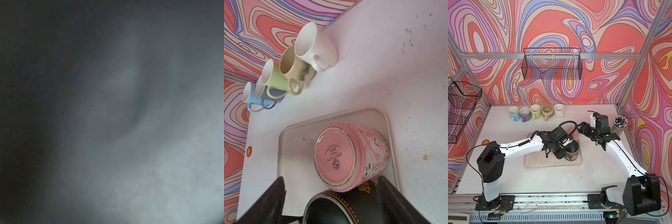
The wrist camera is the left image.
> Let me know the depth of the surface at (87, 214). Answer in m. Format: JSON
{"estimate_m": 0.055}
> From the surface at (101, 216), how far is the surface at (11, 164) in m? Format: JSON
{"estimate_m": 0.024}
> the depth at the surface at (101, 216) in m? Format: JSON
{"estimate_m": 0.056}
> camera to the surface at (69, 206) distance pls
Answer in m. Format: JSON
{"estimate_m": 0.054}
